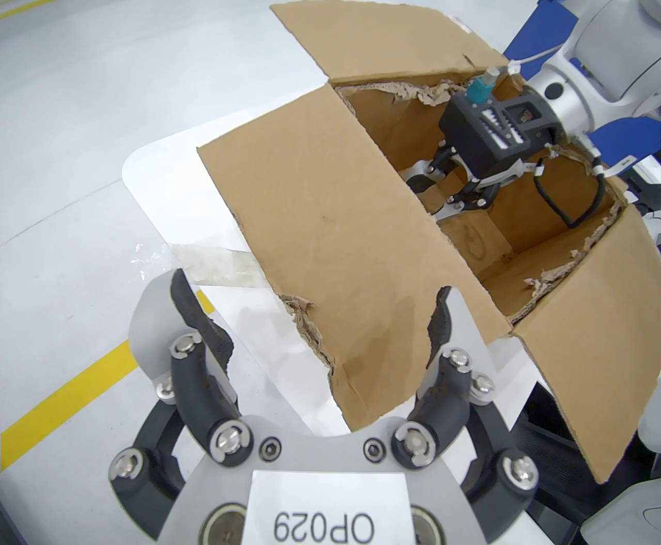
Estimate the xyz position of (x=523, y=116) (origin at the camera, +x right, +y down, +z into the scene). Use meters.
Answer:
(0.179, -0.143, 0.205)

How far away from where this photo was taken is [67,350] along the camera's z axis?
29.67 inches

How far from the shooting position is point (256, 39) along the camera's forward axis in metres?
1.441

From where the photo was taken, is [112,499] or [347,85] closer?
[347,85]

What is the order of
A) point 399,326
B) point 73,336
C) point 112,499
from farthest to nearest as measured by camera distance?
point 73,336
point 112,499
point 399,326

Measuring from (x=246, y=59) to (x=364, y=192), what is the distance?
1755mm

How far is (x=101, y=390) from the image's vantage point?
28.91 inches

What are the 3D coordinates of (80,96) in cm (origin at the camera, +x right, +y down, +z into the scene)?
(-115.2, -86.6, 106.4)

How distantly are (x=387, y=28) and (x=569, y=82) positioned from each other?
0.183 m

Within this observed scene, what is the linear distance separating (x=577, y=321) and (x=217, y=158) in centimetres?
29.7

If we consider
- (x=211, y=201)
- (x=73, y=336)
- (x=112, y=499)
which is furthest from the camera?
(x=73, y=336)

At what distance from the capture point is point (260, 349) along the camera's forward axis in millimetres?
268

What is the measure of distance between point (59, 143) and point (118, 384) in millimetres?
1066

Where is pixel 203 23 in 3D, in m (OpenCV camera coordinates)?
(-0.728, -1.571, 1.403)

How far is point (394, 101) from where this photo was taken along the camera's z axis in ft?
0.789

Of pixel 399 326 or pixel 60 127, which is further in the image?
pixel 60 127

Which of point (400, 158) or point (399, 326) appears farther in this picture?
point (400, 158)

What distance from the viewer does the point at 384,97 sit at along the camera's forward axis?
0.231 m

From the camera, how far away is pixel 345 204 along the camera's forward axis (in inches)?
6.73

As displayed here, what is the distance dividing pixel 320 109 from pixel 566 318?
24.6 cm

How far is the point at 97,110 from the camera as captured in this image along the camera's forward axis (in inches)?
41.61

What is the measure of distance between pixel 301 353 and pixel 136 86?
1.621 m

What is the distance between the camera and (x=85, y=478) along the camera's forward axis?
2.122ft
